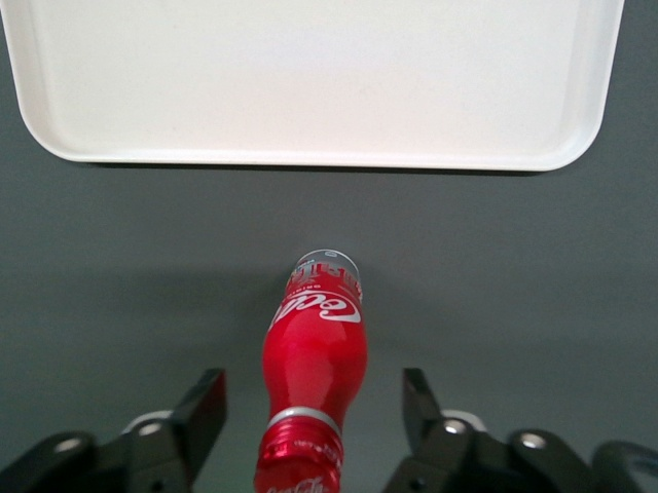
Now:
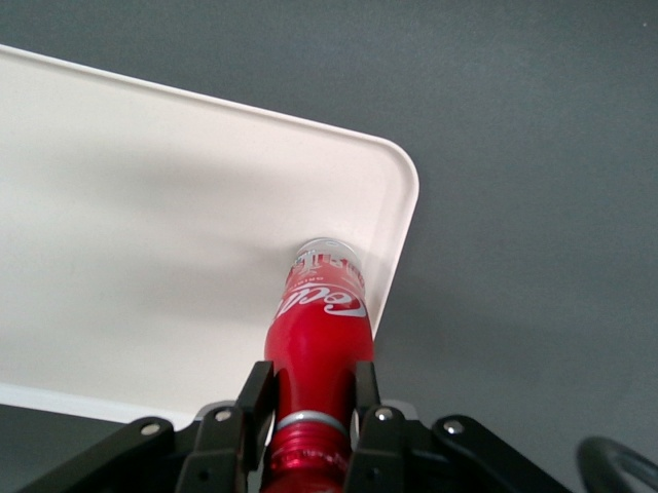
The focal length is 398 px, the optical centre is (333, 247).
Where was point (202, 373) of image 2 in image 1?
[406, 75]
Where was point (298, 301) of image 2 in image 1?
moved
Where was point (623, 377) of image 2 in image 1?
out of view
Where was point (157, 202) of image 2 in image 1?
out of view
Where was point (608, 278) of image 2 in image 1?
out of view
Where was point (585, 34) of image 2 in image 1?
out of view
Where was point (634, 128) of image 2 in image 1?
out of view
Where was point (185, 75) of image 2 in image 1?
out of view
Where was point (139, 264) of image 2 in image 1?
out of view
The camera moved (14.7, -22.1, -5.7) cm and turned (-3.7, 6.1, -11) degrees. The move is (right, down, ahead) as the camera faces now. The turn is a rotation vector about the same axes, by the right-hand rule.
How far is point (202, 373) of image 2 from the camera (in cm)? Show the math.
Same point in image 1: (406, 75)
Lens distortion: small
Corrected for the turn = (406, 75) rotated by (3.7, -6.1, 11) degrees = (399, 61)
Shift in y = 61 - 373 = -312 px
Pixels from centre = 61 - 247 = -186 px
Depth = (focal length * move down - pixels from centre * move ahead) / shift = (398 * (-22.1) - (-186) * (-5.7)) / (-312) = (-8795.8 - 1060.2) / (-312) = -9856 / (-312) = 31.6 cm
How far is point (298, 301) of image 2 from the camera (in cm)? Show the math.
Same point in image 1: it moved, so can't triangulate
Depth ≈ 17.4 cm
